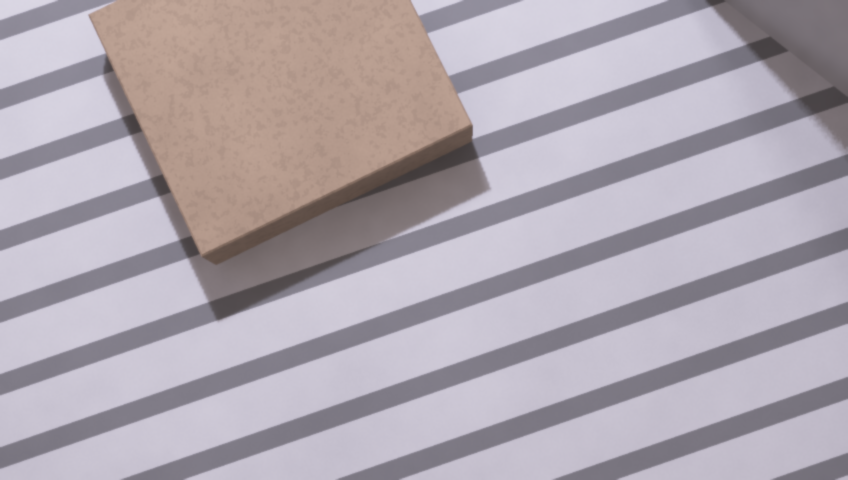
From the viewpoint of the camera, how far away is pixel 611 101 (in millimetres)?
638

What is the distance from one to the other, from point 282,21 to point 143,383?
0.166 m

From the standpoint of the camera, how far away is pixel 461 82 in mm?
641

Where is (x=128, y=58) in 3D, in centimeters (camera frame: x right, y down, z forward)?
(-12.2, -7.5, 60.8)

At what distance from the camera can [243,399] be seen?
62.8cm

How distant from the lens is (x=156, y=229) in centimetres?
63.7

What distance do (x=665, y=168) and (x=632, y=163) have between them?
0.014 m

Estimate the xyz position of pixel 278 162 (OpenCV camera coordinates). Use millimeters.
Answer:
(-60, -32, 601)

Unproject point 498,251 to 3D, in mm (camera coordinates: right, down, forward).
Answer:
(32, 5, 632)

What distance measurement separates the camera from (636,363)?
0.626 m

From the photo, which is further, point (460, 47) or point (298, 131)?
point (460, 47)

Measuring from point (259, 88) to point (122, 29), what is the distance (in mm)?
63

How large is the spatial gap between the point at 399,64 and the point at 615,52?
10.1cm

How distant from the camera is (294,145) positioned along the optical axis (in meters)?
0.602

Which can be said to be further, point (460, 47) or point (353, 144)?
point (460, 47)

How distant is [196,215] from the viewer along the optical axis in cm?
60.0

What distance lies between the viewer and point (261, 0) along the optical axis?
0.609 meters

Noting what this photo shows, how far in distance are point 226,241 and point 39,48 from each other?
5.23 inches

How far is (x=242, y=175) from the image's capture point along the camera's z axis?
1.971 ft
